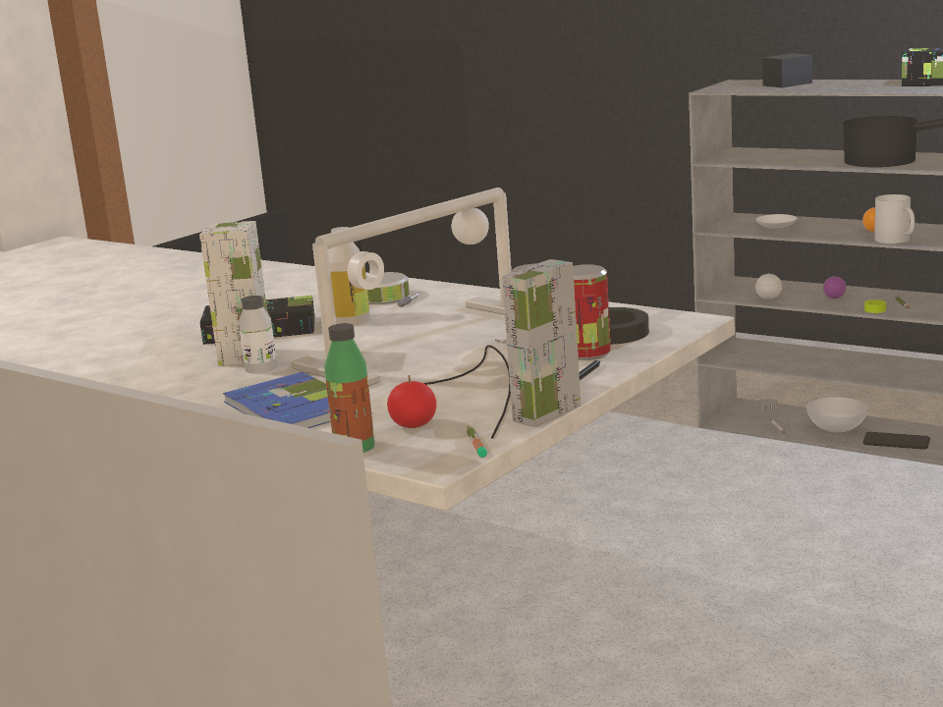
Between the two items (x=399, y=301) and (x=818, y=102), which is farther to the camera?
(x=818, y=102)

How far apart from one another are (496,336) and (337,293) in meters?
0.276

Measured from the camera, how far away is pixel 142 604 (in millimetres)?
1645

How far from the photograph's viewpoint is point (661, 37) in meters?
4.234

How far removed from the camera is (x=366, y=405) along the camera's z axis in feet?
5.229

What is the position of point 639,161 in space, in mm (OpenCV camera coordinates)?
(553, -630, 4407)

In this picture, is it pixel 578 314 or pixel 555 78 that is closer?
pixel 578 314

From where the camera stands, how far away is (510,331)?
162.2 centimetres

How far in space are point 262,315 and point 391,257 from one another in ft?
10.617

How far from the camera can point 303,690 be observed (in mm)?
1498

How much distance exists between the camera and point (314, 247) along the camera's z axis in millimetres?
1826

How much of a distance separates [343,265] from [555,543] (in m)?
1.157

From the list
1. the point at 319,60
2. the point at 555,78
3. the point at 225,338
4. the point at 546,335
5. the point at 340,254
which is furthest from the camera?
the point at 319,60

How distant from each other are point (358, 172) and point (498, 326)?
3.148 metres

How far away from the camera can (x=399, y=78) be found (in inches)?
191.28

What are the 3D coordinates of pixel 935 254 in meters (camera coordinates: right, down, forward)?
(1.365, -0.290, 3.948)

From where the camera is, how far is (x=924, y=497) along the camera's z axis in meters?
3.101
